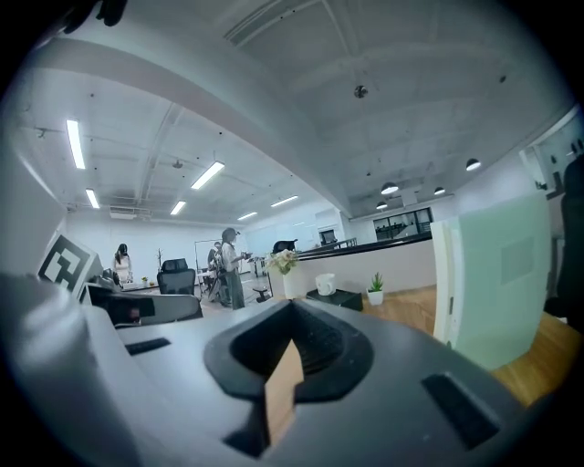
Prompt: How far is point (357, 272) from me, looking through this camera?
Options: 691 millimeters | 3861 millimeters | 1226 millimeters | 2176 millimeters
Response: 691 millimeters

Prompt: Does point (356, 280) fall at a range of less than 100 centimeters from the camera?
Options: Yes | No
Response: Yes

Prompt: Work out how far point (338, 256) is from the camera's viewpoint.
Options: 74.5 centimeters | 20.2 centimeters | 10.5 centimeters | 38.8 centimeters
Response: 74.5 centimeters

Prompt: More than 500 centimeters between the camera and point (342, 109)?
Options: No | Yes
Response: No

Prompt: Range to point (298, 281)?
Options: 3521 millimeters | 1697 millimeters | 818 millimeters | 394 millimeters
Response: 818 millimeters

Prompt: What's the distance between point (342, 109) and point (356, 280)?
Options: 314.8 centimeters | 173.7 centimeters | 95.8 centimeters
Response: 314.8 centimeters

